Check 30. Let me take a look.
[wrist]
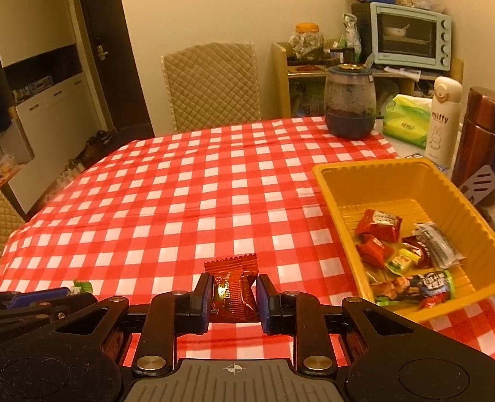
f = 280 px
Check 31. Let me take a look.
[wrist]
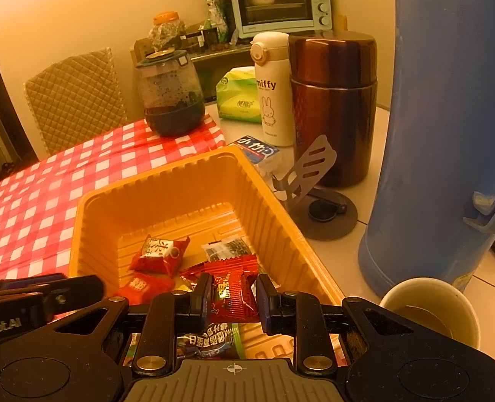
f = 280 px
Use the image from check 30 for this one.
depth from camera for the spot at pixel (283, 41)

1282 mm

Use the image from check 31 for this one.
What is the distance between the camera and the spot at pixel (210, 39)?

1036 mm

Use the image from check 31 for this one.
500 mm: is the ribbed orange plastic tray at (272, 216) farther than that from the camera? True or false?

false

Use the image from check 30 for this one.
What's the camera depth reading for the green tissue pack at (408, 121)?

581 mm

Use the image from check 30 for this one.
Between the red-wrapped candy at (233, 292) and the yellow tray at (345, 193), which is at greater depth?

the yellow tray

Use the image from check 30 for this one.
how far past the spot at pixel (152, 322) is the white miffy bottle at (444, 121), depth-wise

368 mm

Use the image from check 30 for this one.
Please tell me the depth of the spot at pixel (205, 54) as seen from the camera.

1149 mm

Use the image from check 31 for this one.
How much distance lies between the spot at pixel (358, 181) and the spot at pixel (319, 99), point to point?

128 mm

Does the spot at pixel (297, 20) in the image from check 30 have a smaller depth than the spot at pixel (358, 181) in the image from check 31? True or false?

false

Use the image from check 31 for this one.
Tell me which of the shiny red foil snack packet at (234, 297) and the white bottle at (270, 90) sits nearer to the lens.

the shiny red foil snack packet

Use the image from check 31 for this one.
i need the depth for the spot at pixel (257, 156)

391 mm

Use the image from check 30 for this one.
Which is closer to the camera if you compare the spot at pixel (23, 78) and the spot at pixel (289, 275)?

the spot at pixel (289, 275)

